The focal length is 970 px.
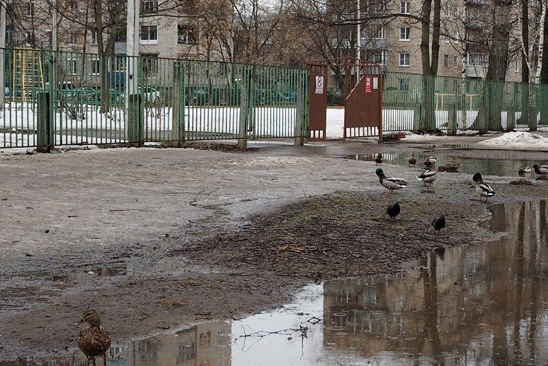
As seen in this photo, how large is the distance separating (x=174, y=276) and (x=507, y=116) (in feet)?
114

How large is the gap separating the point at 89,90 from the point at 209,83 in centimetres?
346

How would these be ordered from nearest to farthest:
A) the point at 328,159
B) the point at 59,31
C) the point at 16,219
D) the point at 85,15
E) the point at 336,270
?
the point at 336,270 < the point at 16,219 < the point at 328,159 < the point at 85,15 < the point at 59,31

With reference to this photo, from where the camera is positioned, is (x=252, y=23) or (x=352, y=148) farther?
(x=252, y=23)

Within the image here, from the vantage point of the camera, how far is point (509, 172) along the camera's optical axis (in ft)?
68.5

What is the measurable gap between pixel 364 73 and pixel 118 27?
1939cm

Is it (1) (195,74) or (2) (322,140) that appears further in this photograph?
(2) (322,140)

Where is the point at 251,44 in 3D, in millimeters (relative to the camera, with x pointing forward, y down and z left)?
(70447, -10013, 1603)

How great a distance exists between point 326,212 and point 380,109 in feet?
69.2

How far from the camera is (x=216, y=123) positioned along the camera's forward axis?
993 inches

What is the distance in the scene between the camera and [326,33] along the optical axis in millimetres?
70311

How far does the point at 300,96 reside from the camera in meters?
28.5

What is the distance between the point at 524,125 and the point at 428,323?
3819 centimetres

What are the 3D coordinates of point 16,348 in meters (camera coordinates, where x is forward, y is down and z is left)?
(6.16, 1.04, 1.63)

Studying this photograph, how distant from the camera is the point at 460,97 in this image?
37.9 meters

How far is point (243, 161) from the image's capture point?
810 inches

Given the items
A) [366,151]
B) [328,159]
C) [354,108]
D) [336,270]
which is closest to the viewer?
[336,270]

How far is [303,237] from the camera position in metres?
10.3

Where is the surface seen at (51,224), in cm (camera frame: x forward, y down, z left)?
(1114, 47, 253)

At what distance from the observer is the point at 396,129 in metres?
34.9

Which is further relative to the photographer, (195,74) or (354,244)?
(195,74)

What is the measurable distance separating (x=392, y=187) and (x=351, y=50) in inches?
2570

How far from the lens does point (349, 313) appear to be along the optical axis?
7.23 meters
